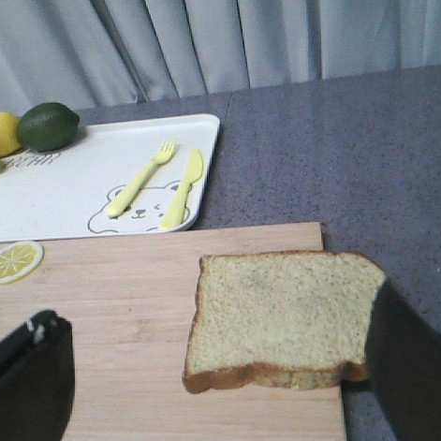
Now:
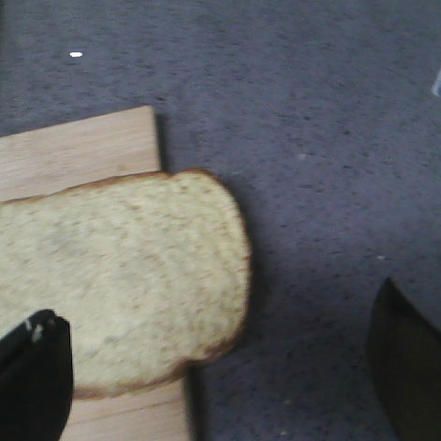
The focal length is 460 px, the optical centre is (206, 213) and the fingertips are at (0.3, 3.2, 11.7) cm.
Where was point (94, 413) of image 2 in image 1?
[268, 395]
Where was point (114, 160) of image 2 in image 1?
[291, 247]
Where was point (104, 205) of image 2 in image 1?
[287, 264]
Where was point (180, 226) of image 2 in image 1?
[343, 283]
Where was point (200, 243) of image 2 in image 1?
[358, 295]
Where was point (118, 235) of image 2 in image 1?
[296, 282]
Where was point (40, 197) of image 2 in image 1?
[242, 255]
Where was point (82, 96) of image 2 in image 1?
[268, 218]
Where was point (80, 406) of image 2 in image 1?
[257, 389]
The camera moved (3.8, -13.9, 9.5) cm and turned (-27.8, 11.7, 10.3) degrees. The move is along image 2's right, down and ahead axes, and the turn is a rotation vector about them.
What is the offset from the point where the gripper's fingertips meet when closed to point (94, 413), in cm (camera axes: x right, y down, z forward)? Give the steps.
In image 1: (268, 395)
Lens distortion: small
With the camera's turn undone = (268, 395) rotated by (27.8, -11.7, -10.3) degrees = (181, 158)
Parallax in y = 158 − 413 = -255 px
Pixels from centre = 158 − 213 = -55 px
Depth = (focal length × move down − pixels from centre × move ahead) / parallax = (460 × (-13.9) − (-55) × 9.5) / (-255) = (-6394 − (-522.5)) / (-255) = -5871.5 / (-255) = 23.0 cm
Right of the camera = (x − centre x) × depth / focal length = (94 − 206) × 23.0 / 460 = -5.6 cm
Down from the camera = (y − centre y) × depth / focal length = (413 − 213) × 23.0 / 460 = 10.0 cm
Offset = (right, down, depth) − fingertips = (-5.6, 10.0, 23.0) − (0.3, 3.2, 11.7) = (-5.9, 6.8, 11.3) cm
Is that point where the fingertips would close? no
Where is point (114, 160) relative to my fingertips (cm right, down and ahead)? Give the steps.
In image 1: (291, 247)
Lens distortion: small
With the camera's turn undone = (291, 247) rotated by (27.8, -11.7, -10.3) degrees = (182, 5)
Parallax in y = 5 − 160 = -155 px
Pixels from centre = 5 − 213 = -208 px
Depth = (focal length × move down − pixels from centre × move ahead) / parallax = (460 × (-13.9) − (-208) × 9.5) / (-155) = (-6394 − (-1976)) / (-155) = -4418 / (-155) = 28.5 cm
Right of the camera = (x − centre x) × depth / focal length = (114 − 206) × 28.5 / 460 = -5.7 cm
Down from the camera = (y − centre y) × depth / focal length = (160 − 213) × 28.5 / 460 = -3.3 cm
Offset = (right, down, depth) − fingertips = (-5.7, -3.3, 28.5) − (0.3, 3.2, 11.7) = (-6.0, -6.5, 16.8) cm
Is that point where the fingertips would close? no
